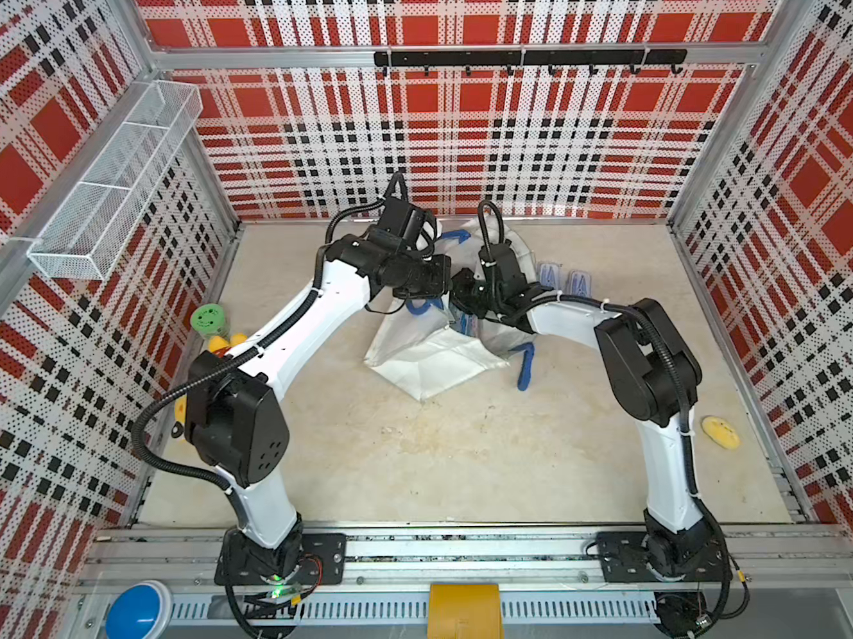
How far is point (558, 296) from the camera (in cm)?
70.2
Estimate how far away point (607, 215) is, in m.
1.268
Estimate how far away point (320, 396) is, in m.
0.929
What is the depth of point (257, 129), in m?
1.065
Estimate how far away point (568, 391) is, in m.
0.934
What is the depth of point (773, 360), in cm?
93.3
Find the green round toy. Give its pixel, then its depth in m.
(208, 319), 0.995 m
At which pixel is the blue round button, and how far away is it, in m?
(147, 600), 0.702 m
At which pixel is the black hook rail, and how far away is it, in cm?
(467, 59), 88.5 cm
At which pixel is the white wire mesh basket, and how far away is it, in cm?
(82, 239), 69.5 cm
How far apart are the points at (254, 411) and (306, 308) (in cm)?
12.7
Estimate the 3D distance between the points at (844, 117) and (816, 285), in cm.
28.1
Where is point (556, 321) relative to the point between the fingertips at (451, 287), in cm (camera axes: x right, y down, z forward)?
15.0, 4.3, -14.2
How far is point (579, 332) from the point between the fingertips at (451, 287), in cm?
26.0
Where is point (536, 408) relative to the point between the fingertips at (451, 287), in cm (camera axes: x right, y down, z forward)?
16.8, 24.0, 7.6
